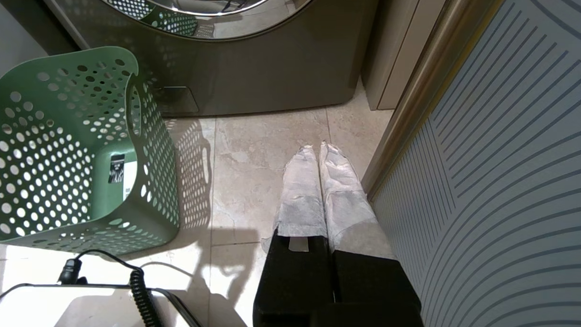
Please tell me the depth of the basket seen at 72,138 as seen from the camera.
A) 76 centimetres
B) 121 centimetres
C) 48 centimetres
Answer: A
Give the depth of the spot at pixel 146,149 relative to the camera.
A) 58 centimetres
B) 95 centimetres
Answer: A
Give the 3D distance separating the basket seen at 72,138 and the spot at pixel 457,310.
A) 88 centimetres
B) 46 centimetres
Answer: A
